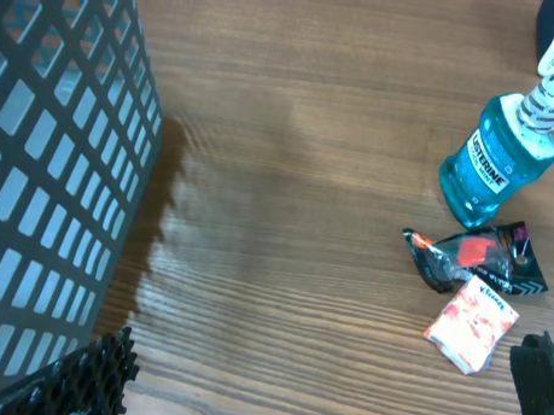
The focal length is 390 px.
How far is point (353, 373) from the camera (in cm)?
35.3
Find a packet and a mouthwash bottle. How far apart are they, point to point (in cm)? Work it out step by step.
Packet: pixel (488, 253), depth ~ 38.0 cm
Mouthwash bottle: pixel (507, 152), depth ~ 31.6 cm
Difference in the image plane ~ 8.9 cm
Depth difference = 38.0 - 31.6 = 6.4 cm
Total distance = sqrt(difference in the image plane**2 + depth difference**2) = sqrt(8.9**2 + 6.4**2) = 11.0 cm
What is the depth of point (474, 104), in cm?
48.5
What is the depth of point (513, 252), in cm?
39.2
